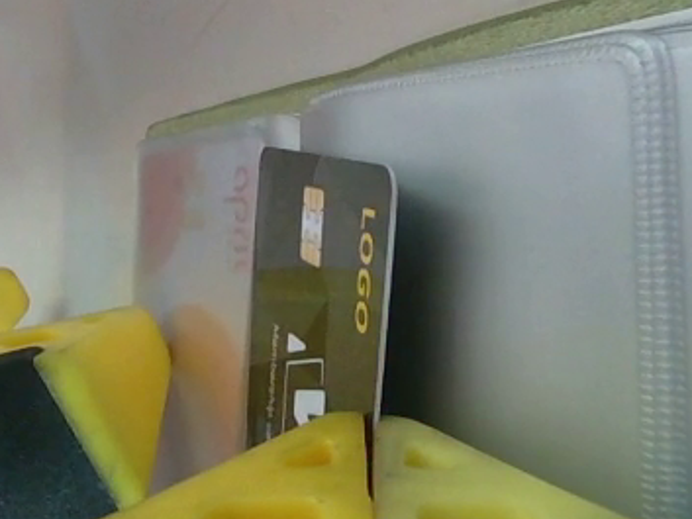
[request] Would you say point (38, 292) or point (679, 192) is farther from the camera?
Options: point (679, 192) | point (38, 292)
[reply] point (38, 292)
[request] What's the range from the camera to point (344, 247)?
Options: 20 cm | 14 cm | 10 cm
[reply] 10 cm
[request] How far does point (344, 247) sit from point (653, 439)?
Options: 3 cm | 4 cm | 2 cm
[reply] 4 cm
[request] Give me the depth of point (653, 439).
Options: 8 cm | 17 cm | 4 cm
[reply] 8 cm
